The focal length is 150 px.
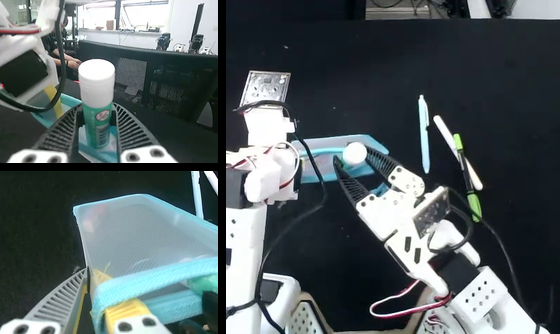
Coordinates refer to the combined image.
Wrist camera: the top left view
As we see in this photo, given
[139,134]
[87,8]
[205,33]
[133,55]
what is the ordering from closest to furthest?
1. [139,134]
2. [133,55]
3. [205,33]
4. [87,8]

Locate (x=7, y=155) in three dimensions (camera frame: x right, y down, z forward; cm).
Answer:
(-19.2, 14.7, 29.6)

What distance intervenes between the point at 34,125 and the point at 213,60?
46.7 centimetres

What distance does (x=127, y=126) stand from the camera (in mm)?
97

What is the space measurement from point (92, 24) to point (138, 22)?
0.965 metres

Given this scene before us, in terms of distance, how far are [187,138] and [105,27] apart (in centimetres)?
269.5

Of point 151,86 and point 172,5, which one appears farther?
point 172,5

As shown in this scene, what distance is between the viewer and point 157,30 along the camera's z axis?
2275 millimetres

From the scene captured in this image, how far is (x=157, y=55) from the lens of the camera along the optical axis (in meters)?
0.415

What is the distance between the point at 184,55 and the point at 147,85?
137mm

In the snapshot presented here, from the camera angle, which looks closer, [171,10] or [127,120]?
[127,120]

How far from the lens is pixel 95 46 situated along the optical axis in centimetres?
48.4

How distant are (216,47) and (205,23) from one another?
0.319m

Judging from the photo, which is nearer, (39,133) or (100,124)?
(100,124)

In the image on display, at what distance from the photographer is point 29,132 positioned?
360 millimetres

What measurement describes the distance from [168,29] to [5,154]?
90.49 inches

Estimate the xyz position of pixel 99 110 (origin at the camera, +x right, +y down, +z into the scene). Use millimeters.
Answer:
(-5, 21, 105)

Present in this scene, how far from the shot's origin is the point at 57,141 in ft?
0.277

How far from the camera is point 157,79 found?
0.455 metres

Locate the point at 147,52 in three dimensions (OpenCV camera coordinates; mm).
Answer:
(109, -75, 422)

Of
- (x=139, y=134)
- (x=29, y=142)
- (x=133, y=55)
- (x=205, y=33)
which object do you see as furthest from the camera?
(x=205, y=33)

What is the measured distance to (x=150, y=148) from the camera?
0.077 metres

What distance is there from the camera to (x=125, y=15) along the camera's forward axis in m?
2.541
